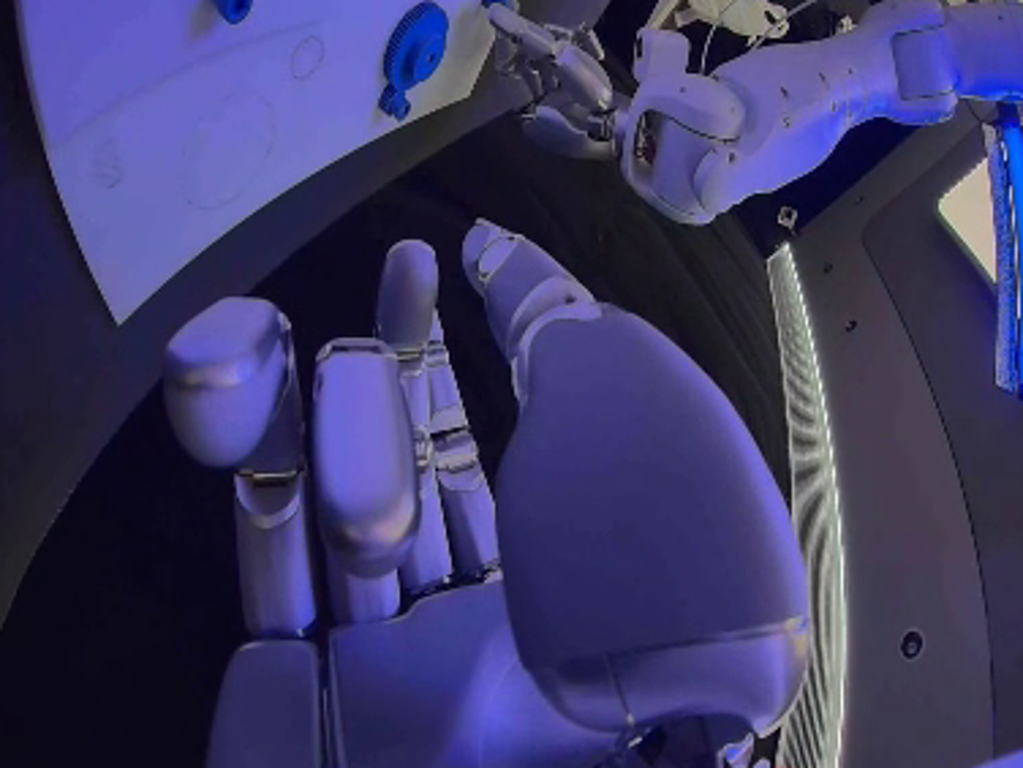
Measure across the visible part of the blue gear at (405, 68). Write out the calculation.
Actual size: about 7.7 cm
Edges: (385, 110), (437, 5)
Apparent size = sqrt((437 - 385)^2 + (110 - 5)^2) = 117 px
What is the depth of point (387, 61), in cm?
22.3
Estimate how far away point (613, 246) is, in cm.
122.3
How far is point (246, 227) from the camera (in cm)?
22.2
